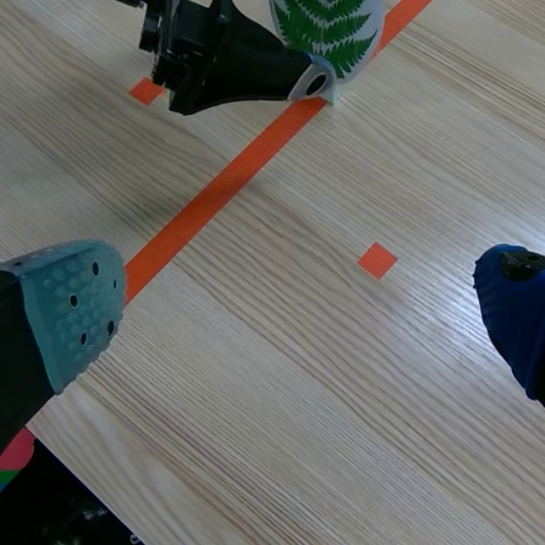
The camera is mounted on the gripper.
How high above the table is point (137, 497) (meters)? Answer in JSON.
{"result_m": 0.000}
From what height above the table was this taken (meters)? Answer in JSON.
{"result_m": 0.304}
